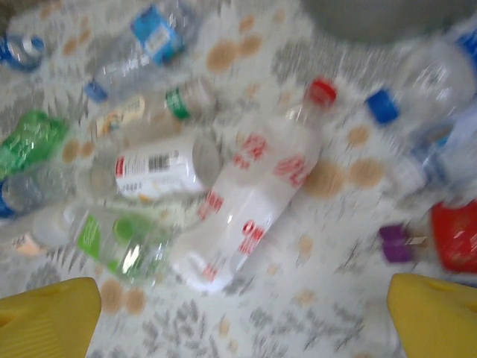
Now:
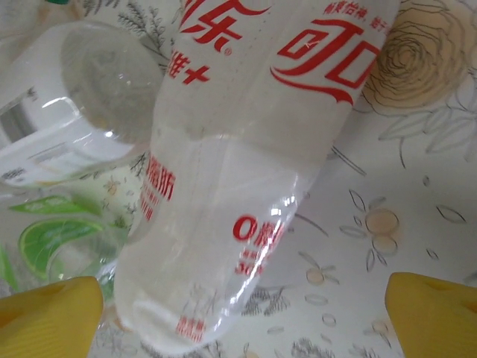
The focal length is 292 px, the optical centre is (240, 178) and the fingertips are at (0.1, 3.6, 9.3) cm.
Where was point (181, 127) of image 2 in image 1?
[234, 182]
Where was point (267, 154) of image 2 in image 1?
[266, 197]
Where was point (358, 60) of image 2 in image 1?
[301, 174]
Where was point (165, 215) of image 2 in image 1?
[213, 218]
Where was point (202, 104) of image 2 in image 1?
[244, 175]
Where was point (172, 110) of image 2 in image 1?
[230, 175]
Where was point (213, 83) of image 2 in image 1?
[251, 169]
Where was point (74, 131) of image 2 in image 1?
[186, 173]
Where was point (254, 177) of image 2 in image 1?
[258, 205]
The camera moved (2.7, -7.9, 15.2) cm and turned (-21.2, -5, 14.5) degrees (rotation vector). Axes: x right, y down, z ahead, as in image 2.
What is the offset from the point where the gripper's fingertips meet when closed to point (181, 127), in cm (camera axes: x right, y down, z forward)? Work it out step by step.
Same point in image 1: (234, 182)
Lens distortion: small
With the camera's turn undone = (234, 182) rotated by (21.2, 5, -14.5) degrees = (247, 69)
Shift in x = 247 - 181 = 66 px
Pixels from centre = 247 - 240 = 7 px
Depth = (focal length · move right - pixels from centre · move ahead) / shift = (292 · 2.7 - 7 · 15.2) / 66 = (788.4 - 106.4) / 66 = 682 / 66 = 10.3 cm
Right of the camera = (x - centre x) · depth / focal length = (181 - 240) · 10.3 / 292 = -2.1 cm
Down from the camera = (y - centre y) · depth / focal length = (127 - 178) · 10.3 / 292 = -1.8 cm
From the fingertips = (right, down, depth) - fingertips = (-2.1, -1.8, 10.3) - (0.1, 3.6, 9.3) = (-2.2, -5.4, 1.0) cm
Would the fingertips close on that exact spot? no
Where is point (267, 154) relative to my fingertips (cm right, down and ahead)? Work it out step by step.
Same point in image 1: (266, 197)
Lens distortion: small
With the camera's turn undone = (266, 197) rotated by (21.2, 5, -14.5) degrees = (284, 76)
Shift in y = 76 - 154 = -78 px
Pixels from centre = 76 - 178 = -102 px
Depth = (focal length · move down - pixels from centre · move ahead) / shift = (292 · (-7.9) - (-102) · 15.2) / (-78) = (-2306.8 - (-1550.4)) / (-78) = -756.4 / (-78) = 9.7 cm
Right of the camera = (x - centre x) · depth / focal length = (267 - 240) · 9.7 / 292 = 0.9 cm
Down from the camera = (y - centre y) · depth / focal length = (154 - 178) · 9.7 / 292 = -0.8 cm
From the fingertips = (right, down, depth) - fingertips = (0.9, -0.8, 9.7) - (0.1, 3.6, 9.3) = (0.8, -4.4, 0.4) cm
Would the fingertips close on that exact spot? no
